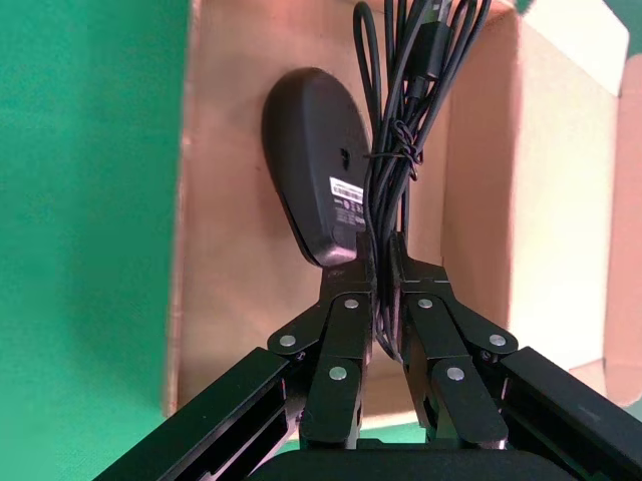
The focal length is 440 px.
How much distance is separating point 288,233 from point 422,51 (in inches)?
5.02

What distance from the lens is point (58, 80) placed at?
0.191m

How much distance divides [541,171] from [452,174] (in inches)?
2.29

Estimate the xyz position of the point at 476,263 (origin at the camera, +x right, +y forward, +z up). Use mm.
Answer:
(98, 267, -14)

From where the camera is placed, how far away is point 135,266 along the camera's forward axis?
0.205 m

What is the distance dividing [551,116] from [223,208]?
0.726 feet

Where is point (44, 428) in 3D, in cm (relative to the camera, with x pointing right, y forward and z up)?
(-11.5, 19.0, -7.9)

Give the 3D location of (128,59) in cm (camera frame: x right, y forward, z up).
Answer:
(-8.5, 20.2, 8.1)

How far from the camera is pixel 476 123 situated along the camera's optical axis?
270 millimetres

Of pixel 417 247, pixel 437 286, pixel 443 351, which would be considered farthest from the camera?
pixel 417 247

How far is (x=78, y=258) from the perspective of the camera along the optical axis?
0.195 metres

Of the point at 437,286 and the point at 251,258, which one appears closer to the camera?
the point at 437,286

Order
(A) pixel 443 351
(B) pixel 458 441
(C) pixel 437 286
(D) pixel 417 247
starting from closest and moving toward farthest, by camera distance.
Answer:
(B) pixel 458 441, (A) pixel 443 351, (C) pixel 437 286, (D) pixel 417 247

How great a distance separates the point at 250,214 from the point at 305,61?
0.290 feet

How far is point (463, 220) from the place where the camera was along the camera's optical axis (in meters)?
0.274

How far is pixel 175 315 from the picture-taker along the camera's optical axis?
8.31 inches

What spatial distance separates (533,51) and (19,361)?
0.319 m

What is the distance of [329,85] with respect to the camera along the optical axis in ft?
0.735

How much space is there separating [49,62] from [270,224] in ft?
0.380

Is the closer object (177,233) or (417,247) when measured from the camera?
(177,233)

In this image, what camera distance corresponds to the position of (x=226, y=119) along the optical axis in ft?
0.721

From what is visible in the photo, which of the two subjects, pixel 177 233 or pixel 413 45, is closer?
pixel 413 45

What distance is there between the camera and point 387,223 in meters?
0.142
